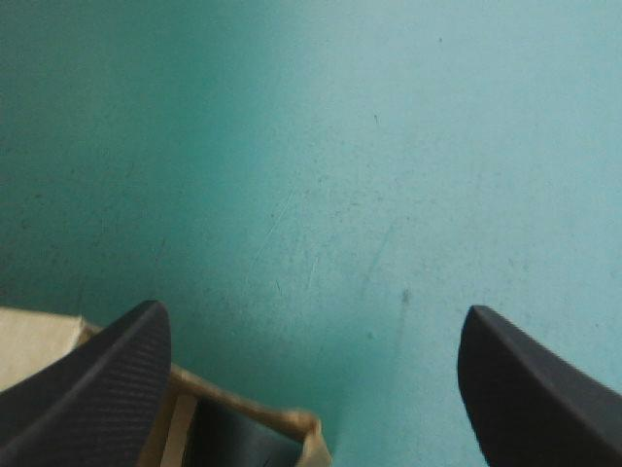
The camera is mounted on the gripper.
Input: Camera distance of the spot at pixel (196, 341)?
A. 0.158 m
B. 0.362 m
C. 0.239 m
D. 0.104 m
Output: B
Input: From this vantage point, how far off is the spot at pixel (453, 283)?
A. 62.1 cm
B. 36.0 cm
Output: B
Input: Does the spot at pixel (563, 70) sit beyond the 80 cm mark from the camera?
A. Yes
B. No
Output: B
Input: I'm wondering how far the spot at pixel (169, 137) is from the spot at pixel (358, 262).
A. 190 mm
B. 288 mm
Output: A
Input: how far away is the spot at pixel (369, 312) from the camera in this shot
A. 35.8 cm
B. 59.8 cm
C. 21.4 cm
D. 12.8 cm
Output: A
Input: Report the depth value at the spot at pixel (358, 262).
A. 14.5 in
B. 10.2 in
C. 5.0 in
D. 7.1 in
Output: A
